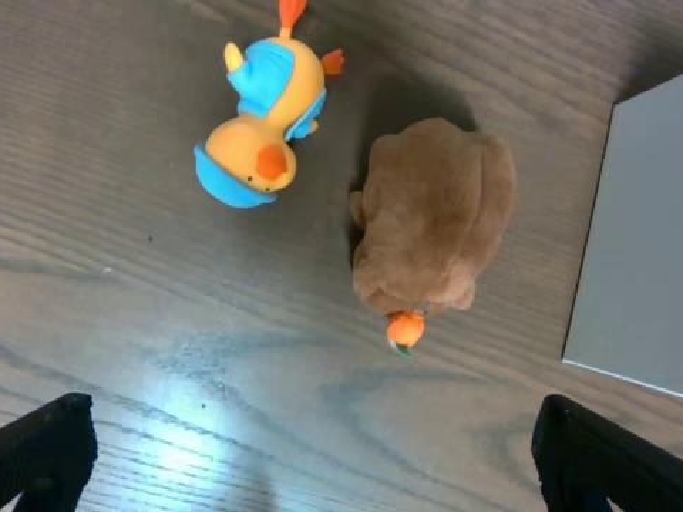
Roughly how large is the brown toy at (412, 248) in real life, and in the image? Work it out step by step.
Actual span ≈ 10.8 cm
Edge pixels: (384, 315), (463, 130)
Apparent span = √((463 − 384)² + (315 − 130)²) = 201 px
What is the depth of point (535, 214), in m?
0.318
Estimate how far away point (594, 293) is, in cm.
30.0
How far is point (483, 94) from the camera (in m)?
0.317
